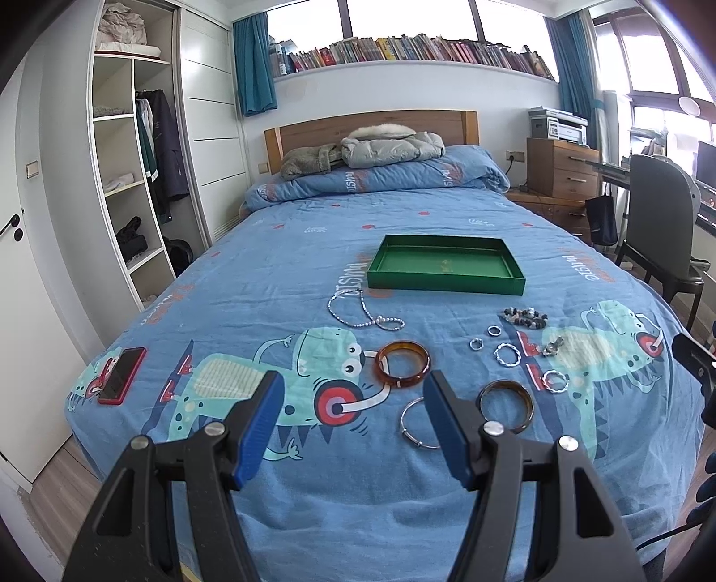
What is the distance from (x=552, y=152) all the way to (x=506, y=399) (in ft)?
6.32

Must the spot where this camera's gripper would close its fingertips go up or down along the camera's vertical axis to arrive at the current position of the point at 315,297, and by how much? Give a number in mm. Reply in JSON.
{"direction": "up", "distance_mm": 43}

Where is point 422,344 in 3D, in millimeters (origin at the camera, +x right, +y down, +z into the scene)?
(97, 61, 383)

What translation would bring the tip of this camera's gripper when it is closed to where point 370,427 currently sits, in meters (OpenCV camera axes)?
(0.019, 0.107, 0.157)

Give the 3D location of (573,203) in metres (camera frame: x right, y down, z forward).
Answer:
(1.590, -0.710, 1.427)

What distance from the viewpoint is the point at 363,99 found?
5.220ft

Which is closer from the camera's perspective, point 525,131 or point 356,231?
point 356,231

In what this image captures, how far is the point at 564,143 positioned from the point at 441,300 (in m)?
1.86

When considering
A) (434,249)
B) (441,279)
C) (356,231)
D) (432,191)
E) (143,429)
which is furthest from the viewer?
(432,191)

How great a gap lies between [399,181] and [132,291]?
1423 millimetres

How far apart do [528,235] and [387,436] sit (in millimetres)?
762

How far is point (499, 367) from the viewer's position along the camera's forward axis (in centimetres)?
32.3

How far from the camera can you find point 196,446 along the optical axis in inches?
2.47

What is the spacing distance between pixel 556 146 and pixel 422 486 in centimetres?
207.5

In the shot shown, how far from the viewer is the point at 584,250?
59.2cm

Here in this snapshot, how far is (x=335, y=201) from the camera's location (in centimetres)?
131.5

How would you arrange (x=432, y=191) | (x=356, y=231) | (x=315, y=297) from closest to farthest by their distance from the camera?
(x=315, y=297), (x=356, y=231), (x=432, y=191)

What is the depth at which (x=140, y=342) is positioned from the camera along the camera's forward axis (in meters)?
0.49

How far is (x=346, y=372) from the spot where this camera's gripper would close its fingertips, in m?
0.24

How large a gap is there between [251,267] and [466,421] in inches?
28.58

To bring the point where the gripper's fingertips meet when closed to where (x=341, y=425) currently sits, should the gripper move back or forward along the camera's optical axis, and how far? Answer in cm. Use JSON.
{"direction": "forward", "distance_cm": 16.3}

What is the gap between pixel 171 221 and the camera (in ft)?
4.63

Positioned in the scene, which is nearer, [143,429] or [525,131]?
[143,429]

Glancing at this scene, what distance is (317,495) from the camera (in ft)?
0.75

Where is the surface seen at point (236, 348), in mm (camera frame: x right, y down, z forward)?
(-199, 78, 430)

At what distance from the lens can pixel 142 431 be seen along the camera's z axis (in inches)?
11.15

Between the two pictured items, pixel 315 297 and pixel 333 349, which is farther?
pixel 315 297
